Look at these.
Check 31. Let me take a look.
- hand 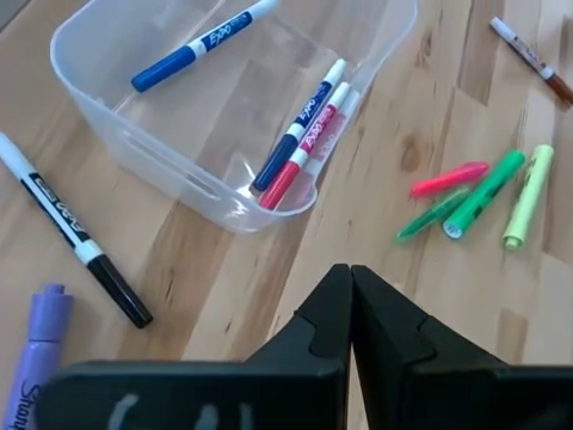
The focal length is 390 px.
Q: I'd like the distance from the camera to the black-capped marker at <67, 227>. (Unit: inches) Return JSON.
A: {"result_in": 8.8}
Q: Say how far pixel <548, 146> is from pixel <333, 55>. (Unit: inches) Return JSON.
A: {"result_in": 9.0}
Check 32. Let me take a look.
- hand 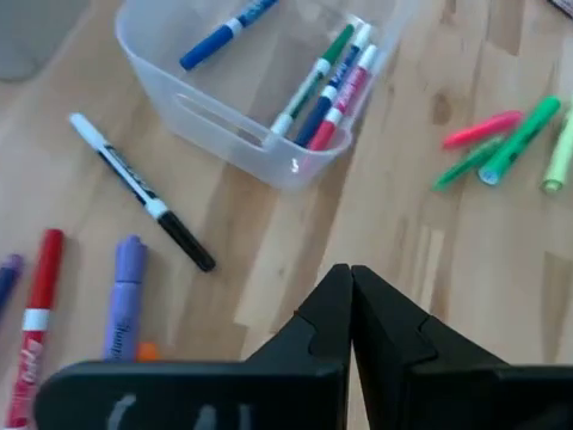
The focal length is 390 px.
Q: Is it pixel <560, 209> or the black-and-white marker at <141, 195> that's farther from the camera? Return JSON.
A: {"result": "pixel <560, 209>"}
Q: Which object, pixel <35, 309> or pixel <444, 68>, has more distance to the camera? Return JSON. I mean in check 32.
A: {"result": "pixel <444, 68>"}
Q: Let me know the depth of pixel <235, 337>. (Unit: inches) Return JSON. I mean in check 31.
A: {"result_in": 9.5}
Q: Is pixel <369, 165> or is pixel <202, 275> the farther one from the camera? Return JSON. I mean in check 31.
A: {"result": "pixel <369, 165>"}
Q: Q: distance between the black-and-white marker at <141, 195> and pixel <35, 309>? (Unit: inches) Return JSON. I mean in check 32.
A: {"result_in": 3.4}
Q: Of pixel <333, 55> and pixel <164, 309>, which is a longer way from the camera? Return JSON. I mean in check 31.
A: {"result": "pixel <333, 55>"}
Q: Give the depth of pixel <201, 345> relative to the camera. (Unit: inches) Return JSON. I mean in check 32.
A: {"result_in": 9.6}
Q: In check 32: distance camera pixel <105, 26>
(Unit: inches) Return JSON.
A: {"result_in": 11.7}
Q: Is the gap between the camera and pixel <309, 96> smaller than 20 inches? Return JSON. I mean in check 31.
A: {"result": true}
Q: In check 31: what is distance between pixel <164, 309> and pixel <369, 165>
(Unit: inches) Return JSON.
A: {"result_in": 7.3}
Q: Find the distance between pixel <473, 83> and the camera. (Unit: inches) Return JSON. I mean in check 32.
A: {"result_in": 13.6}
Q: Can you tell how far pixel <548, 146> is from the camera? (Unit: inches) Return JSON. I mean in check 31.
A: {"result_in": 14.1}
